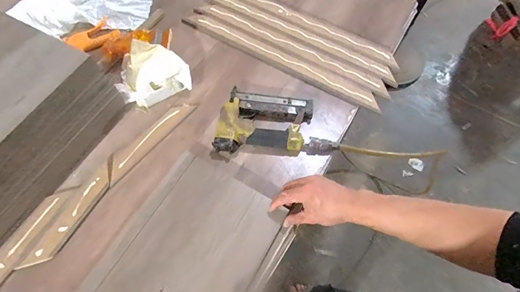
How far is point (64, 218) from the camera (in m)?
0.55
